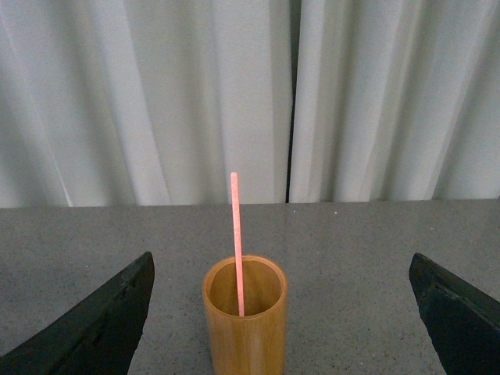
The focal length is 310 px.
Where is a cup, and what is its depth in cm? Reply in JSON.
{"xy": [247, 344], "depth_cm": 27.2}
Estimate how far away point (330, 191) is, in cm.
68.1
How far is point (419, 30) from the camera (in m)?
0.514
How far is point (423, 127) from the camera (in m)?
0.595
